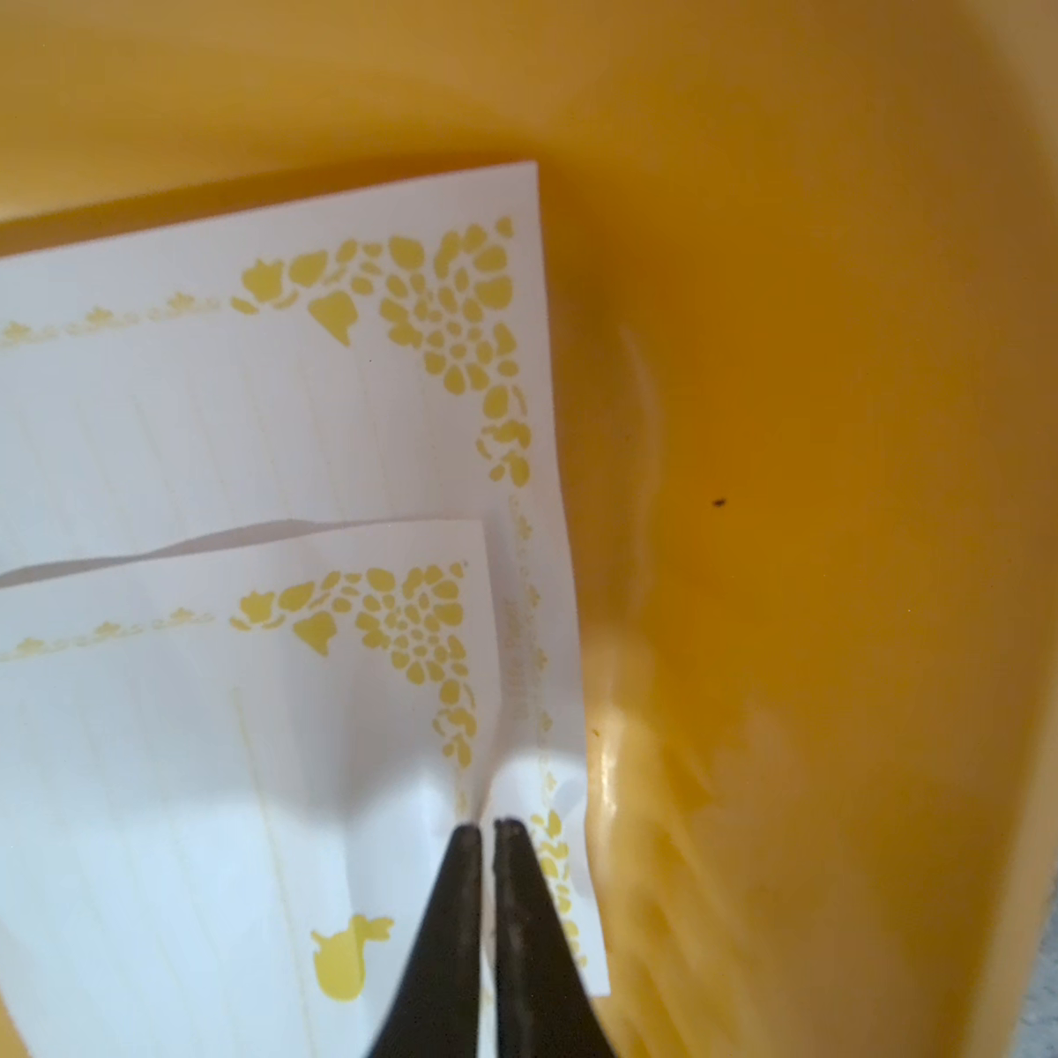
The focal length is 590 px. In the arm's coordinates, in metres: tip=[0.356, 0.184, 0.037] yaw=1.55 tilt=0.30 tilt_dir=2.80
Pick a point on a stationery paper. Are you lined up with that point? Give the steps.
Stationery paper: at (184, 777)
Where the gripper would land: (492, 812)
Error right in the picture ≈ -0.051 m
Error up in the picture ≈ 0.009 m
Picture right, in the arm's axes = (cos(yaw), sin(yaw)) = (cos(1.55), sin(1.55)) = (0.021, 1.000)
Picture up, in the arm's axes = (-sin(yaw), cos(yaw)) = (-1.000, 0.021)
Move = error right × picture right + error up × picture up = -0.051 × (0.021, 1.000) + 0.009 × (-1.000, 0.021) = (-0.010, -0.051) m
Target = tip + move = (0.356, 0.184) + (-0.010, -0.051) = (0.346, 0.133) m
Length of the move = √((-0.010)² + (-0.051)²) = 0.052 m
Lined up (within 0.02 m)? 0.052 ≥ 0.02, so no
